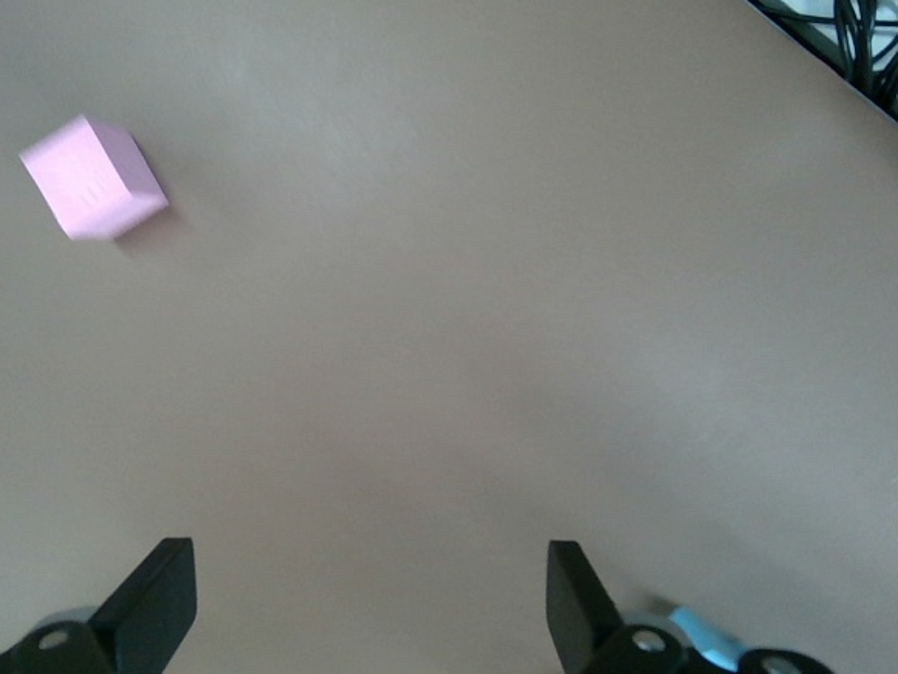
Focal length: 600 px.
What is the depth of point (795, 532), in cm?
50.2
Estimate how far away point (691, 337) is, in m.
0.481
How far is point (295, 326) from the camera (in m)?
0.503
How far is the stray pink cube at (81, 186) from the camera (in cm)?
45.8
